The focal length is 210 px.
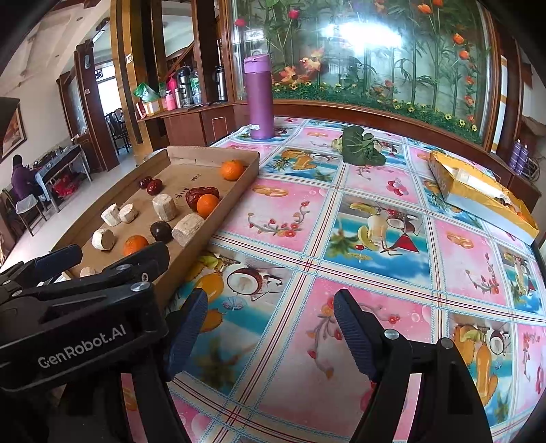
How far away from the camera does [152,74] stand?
1.336 metres

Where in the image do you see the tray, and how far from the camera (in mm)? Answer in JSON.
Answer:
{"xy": [218, 218], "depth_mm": 231}

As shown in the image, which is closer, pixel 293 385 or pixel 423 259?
pixel 293 385

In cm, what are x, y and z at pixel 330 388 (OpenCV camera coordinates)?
(4.2, 10.9, 11.4)

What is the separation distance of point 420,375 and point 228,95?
1.627 metres

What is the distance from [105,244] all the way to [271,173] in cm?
27.1

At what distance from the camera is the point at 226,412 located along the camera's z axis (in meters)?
0.104

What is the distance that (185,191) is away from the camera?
0.297 metres

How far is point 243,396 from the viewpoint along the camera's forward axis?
0.374 feet

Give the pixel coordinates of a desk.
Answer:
(57, 161)

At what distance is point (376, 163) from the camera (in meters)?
0.355

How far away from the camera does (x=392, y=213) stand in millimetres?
247

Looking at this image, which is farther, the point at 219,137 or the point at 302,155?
the point at 219,137

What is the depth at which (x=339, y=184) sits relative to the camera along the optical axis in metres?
0.302

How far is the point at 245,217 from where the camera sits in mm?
258

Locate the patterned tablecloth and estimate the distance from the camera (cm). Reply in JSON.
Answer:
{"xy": [375, 218], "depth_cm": 24.1}

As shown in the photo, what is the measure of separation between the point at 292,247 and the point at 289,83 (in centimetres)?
131.6

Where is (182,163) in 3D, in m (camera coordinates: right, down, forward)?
(-0.171, -0.142, 0.369)

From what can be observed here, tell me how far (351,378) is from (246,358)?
8.0 centimetres

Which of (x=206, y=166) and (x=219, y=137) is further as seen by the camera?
(x=219, y=137)
